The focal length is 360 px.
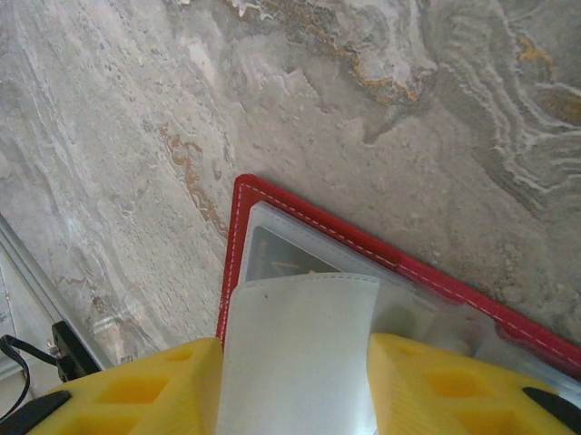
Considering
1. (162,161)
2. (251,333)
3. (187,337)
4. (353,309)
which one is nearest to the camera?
(353,309)

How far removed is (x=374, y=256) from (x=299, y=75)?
0.178 ft

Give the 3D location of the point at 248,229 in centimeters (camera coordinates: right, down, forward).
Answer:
(-1.5, 0.4, 12.6)

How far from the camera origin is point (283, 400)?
0.114 meters

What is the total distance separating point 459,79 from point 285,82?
0.156 feet

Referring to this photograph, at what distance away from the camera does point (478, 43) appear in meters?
0.070

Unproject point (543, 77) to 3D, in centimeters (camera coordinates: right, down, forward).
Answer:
(4.7, -2.6, 6.5)

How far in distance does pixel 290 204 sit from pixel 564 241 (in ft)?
0.227

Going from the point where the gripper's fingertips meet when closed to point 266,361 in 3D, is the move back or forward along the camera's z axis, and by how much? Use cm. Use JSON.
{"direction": "forward", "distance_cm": 2.1}

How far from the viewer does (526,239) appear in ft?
0.242

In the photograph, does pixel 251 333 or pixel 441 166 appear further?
pixel 251 333

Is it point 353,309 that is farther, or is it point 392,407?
point 353,309

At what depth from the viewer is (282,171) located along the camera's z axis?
0.367ft

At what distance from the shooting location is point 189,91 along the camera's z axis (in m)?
0.130

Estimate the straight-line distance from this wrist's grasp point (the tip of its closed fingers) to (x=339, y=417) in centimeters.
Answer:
3.3

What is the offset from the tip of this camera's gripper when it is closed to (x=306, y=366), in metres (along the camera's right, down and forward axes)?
(0.003, 0.010, 0.014)

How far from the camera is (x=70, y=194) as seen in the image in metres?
0.240

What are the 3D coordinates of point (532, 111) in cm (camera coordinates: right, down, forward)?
(4.6, -2.0, 6.7)

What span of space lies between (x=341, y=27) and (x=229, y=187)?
0.067 meters

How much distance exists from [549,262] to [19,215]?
1.391ft

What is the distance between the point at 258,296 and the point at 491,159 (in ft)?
0.243

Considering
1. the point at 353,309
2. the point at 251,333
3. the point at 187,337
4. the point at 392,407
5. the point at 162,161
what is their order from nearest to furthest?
the point at 392,407, the point at 353,309, the point at 251,333, the point at 162,161, the point at 187,337

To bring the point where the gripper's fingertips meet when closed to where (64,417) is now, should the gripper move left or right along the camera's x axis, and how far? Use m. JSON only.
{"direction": "left", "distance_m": 0.038}

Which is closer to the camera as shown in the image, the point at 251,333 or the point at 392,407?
the point at 392,407

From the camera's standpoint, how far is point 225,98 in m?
0.119

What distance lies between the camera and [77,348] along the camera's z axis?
0.330m

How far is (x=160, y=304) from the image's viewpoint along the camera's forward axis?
0.196 m
